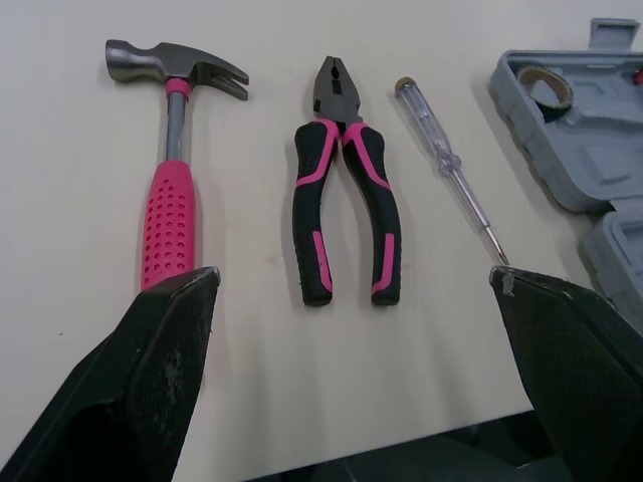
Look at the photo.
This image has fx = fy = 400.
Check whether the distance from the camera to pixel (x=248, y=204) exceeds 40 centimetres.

no

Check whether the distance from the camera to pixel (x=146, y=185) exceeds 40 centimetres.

no

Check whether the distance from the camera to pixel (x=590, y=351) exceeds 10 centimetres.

no

